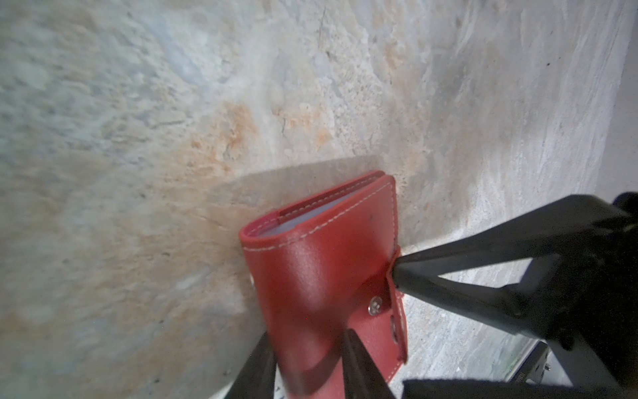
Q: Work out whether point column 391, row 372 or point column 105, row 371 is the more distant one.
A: point column 391, row 372
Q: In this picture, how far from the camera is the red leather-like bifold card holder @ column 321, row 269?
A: 3 inches
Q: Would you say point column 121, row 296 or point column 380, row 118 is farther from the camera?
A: point column 380, row 118
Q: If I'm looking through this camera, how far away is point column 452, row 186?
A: 6 inches
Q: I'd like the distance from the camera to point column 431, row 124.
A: 5 inches
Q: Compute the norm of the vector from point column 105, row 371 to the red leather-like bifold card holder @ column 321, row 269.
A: 3 inches
